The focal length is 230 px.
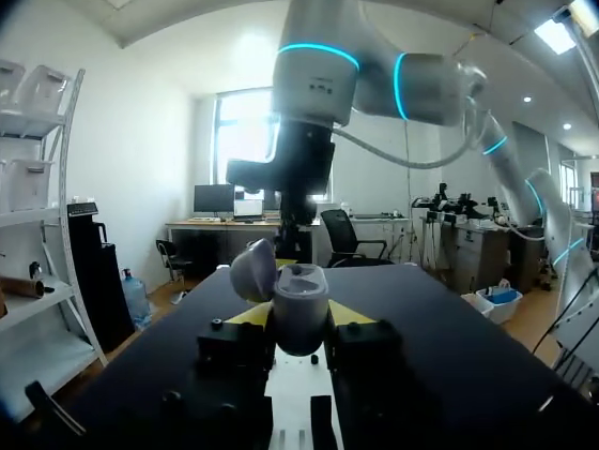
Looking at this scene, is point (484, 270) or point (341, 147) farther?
point (341, 147)

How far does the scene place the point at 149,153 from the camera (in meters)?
1.964

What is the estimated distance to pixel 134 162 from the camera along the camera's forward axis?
1.740 metres

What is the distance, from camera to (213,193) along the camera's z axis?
8.853ft

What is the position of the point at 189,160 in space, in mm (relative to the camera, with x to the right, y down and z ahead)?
(-1565, -912, 2850)

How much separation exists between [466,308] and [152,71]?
306.4cm

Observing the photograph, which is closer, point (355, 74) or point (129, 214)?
point (355, 74)

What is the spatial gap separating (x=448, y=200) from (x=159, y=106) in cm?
321.5

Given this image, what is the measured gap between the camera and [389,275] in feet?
2.069

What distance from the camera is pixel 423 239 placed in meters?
2.402

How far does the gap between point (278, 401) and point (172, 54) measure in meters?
2.779

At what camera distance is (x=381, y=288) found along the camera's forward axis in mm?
541

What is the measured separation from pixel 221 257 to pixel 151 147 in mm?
1550

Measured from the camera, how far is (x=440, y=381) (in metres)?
0.200

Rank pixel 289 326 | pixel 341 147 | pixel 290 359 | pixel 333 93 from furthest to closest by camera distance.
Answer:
pixel 341 147, pixel 290 359, pixel 333 93, pixel 289 326

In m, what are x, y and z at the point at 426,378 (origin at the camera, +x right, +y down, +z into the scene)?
(0.170, 0.208, 0.215)

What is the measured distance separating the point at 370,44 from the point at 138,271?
247.2 cm

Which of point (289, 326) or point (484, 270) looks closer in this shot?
point (289, 326)

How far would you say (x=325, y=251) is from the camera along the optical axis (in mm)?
2392

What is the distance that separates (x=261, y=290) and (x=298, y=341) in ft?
0.103

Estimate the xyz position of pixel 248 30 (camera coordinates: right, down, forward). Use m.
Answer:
(-0.485, -1.839, 1.506)

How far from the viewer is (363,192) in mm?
2931

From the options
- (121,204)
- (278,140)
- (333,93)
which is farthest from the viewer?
(121,204)
